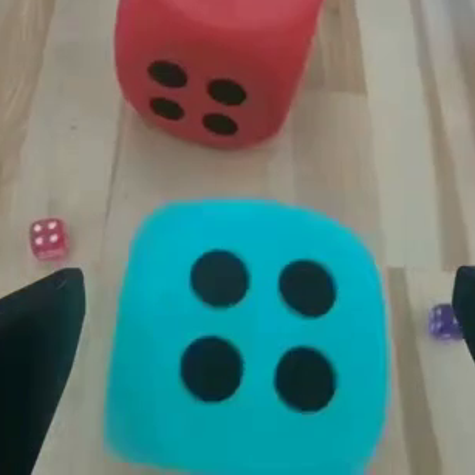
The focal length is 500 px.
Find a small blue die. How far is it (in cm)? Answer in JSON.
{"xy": [249, 384], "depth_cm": 13.4}
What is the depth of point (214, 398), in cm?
13.2
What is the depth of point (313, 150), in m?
0.26
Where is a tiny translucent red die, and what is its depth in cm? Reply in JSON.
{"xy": [47, 234], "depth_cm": 21.3}
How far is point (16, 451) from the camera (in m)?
0.08
